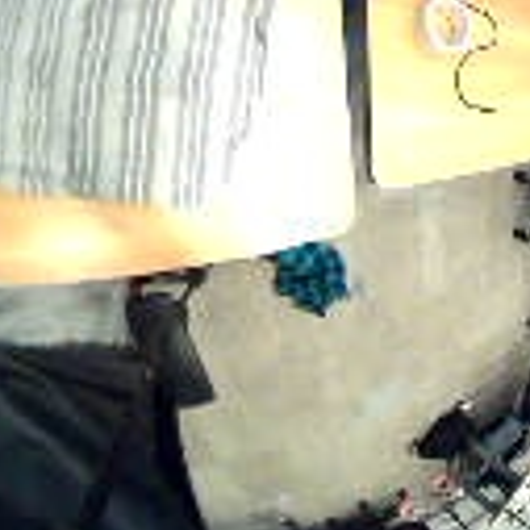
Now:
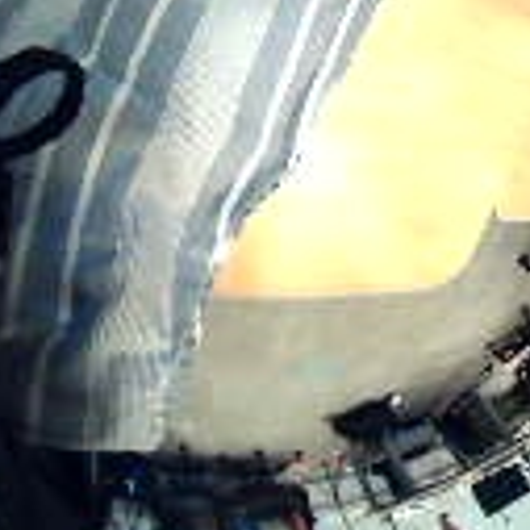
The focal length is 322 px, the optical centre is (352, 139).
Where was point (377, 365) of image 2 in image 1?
[432, 378]
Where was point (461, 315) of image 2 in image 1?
[486, 303]
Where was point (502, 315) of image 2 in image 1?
[527, 290]
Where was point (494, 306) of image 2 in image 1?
[514, 285]
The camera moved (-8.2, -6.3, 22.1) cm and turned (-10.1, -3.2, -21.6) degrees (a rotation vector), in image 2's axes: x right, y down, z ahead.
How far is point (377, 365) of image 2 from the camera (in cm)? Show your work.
Same point in image 1: (432, 378)
Lens distortion: too large to triangulate
Depth ≈ 152.4 cm
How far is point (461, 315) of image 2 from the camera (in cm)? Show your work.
Same point in image 1: (486, 303)
Lens distortion: too large to triangulate
Depth ≈ 161.8 cm
